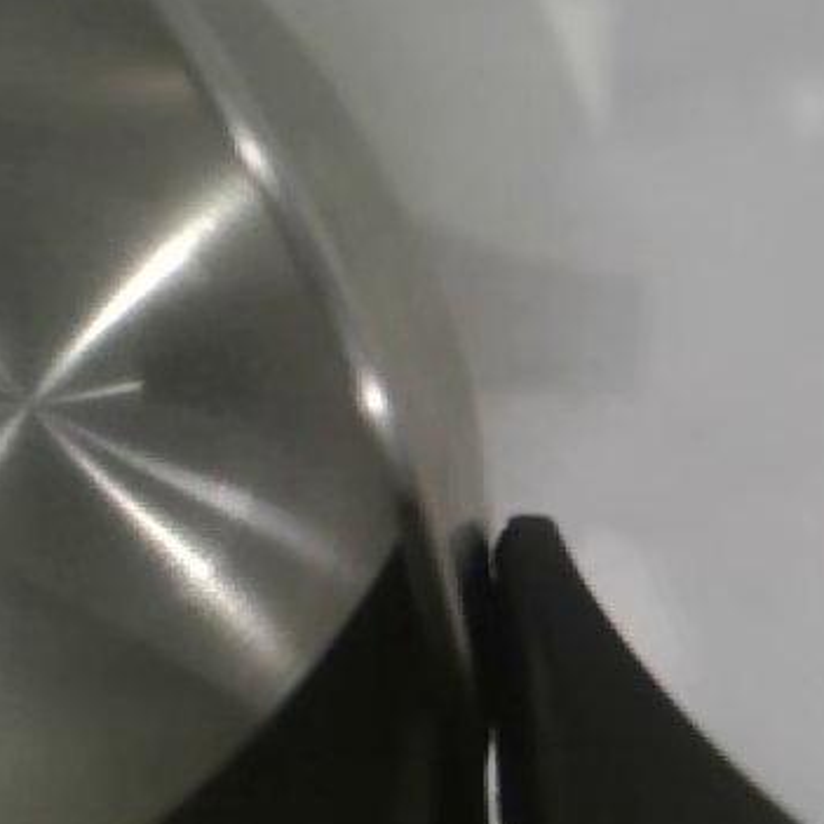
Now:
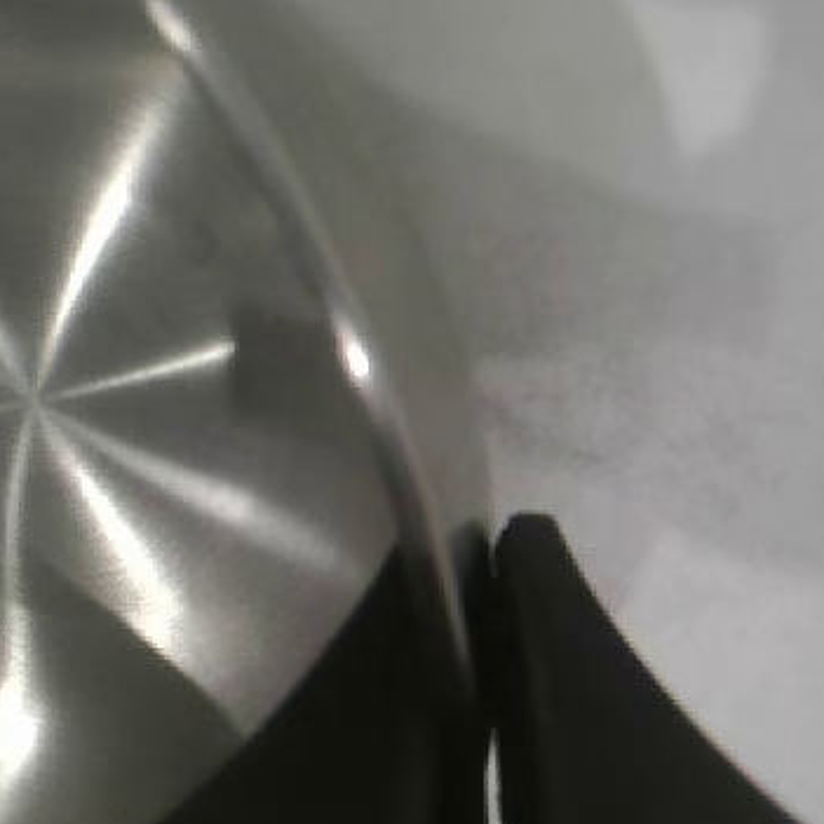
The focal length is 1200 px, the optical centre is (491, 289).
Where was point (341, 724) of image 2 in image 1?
on the gripper
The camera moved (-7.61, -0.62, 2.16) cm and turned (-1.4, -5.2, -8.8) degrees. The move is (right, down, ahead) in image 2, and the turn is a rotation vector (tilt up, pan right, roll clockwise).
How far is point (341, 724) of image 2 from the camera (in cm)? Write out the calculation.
Same point in image 1: it moves with the camera, so can't triangulate
Depth ≈ 8.2 cm
